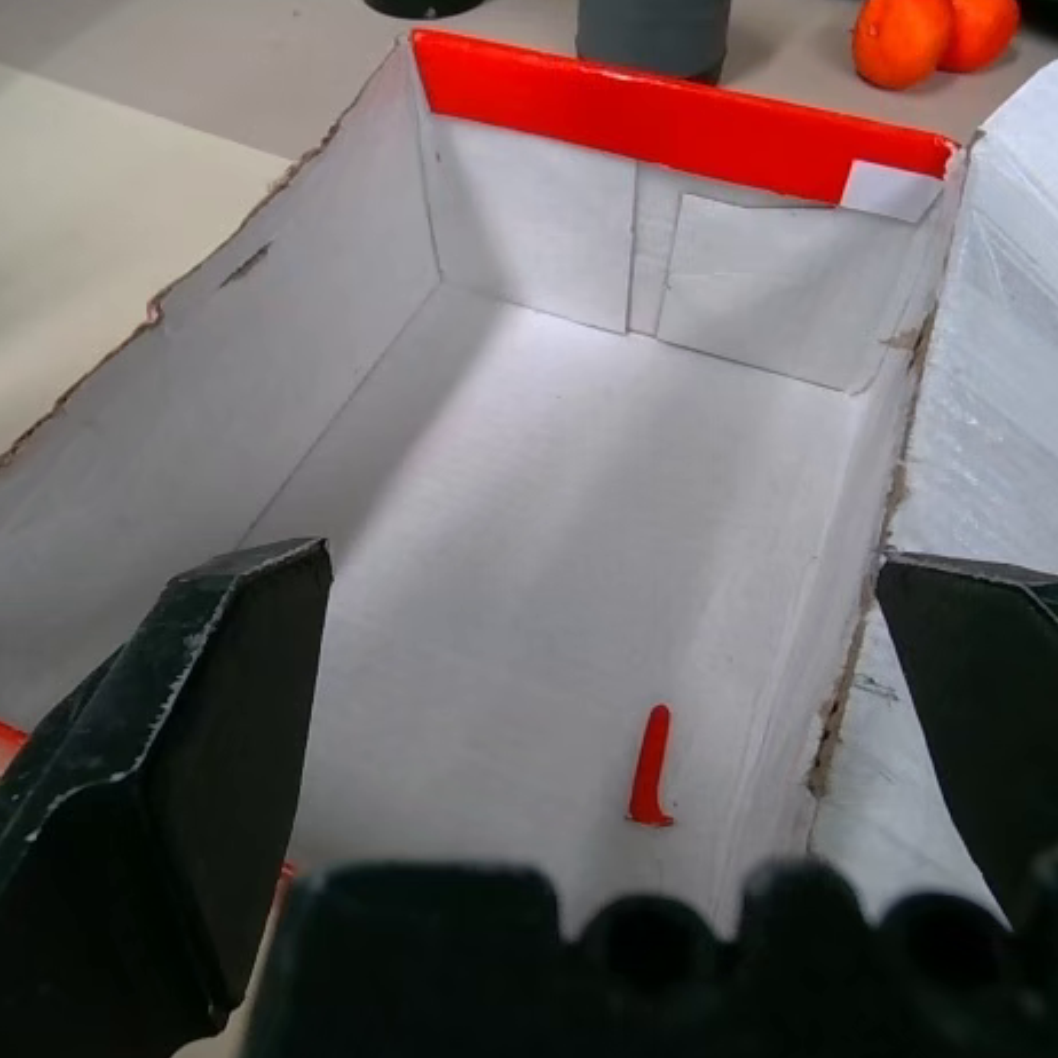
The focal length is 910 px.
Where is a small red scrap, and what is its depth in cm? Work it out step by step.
Location: (651, 770)
Edge pixels: (650, 713), (650, 825)
Apparent size = 825 − 713 = 112 px
Real size ≈ 2.6 cm
Depth = focal length × real size ÷ apparent size = 910 × 2.6 ÷ 112 = 21.1 cm
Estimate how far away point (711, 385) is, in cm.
28.3
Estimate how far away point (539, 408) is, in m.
0.271
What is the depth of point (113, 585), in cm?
20.9
